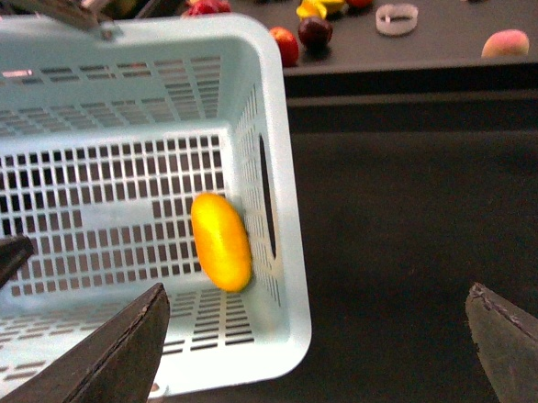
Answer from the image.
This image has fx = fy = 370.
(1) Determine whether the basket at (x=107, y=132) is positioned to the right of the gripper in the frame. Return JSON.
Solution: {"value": false}
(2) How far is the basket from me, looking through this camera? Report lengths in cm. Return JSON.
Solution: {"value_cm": 43.7}
